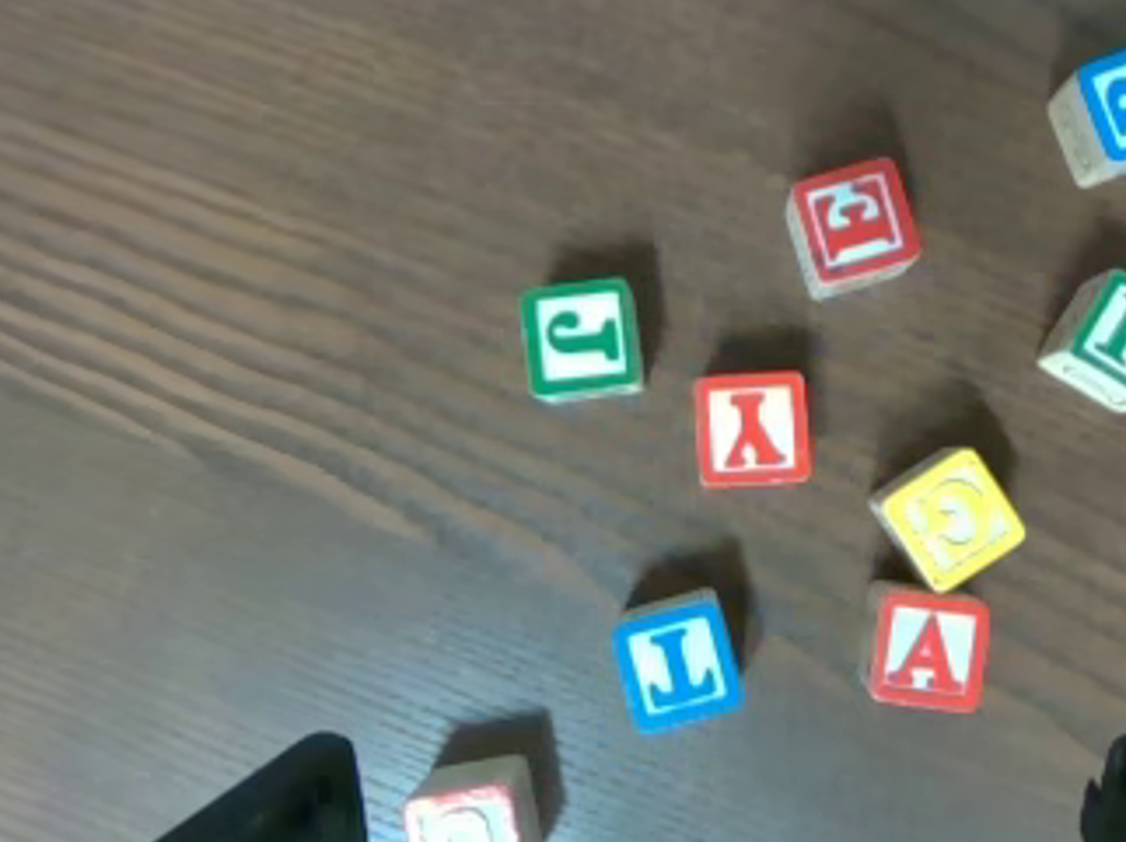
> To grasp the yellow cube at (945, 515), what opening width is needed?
Approximately 32 mm.
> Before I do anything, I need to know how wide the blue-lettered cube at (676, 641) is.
Approximately 31 mm.
